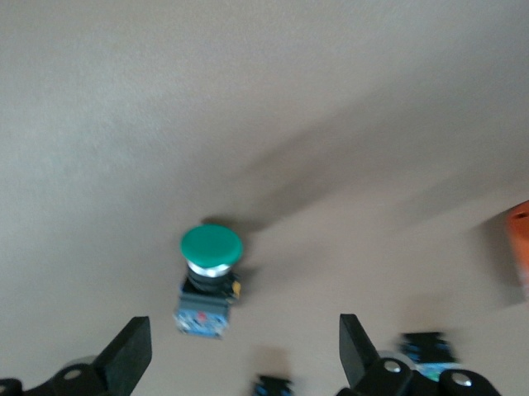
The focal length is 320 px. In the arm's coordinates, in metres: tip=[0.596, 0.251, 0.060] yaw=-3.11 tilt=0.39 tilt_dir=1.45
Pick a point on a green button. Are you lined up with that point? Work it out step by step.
Green button: at (210, 245)
Spot straight below the gripper: (257, 245)
Gap right in the picture ≈ -0.028 m
Gap up in the picture ≈ 0.015 m
Picture right, in the arm's axes = (cos(yaw), sin(yaw)) = (cos(-3.11), sin(-3.11)) = (-1.000, -0.032)
Picture up, in the arm's axes = (-sin(yaw), cos(yaw)) = (0.032, -1.000)
Move = gap right × picture right + gap up × picture up = -0.028 × (-1.000, -0.032) + 0.015 × (0.032, -1.000) = (0.028, -0.014) m
Target = tip + move = (0.596, 0.251) + (0.028, -0.014) = (0.624, 0.237) m
Distance to move = √(0.028² + (-0.014)²) = 0.031 m
Lined up (within 0.02 m)? 0.031 ≥ 0.02, so no
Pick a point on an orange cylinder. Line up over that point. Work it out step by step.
Orange cylinder: at (513, 219)
Spot straight below the gripper: (257, 245)
Gap right in the picture ≈ 0.162 m
Gap up in the picture ≈ 0.028 m
Picture right, in the arm's axes = (cos(yaw), sin(yaw)) = (cos(-3.11), sin(-3.11)) = (-1.000, -0.032)
Picture up, in the arm's axes = (-sin(yaw), cos(yaw)) = (0.032, -1.000)
Move = gap right × picture right + gap up × picture up = 0.162 × (-1.000, -0.032) + 0.028 × (0.032, -1.000) = (-0.161, -0.033) m
Target = tip + move = (0.596, 0.251) + (-0.161, -0.033) = (0.435, 0.218) m
Distance to move = √((-0.161)² + (-0.033)²) = 0.164 m
Already lined up (within 0.02 m)? 0.164 ≥ 0.02, so no
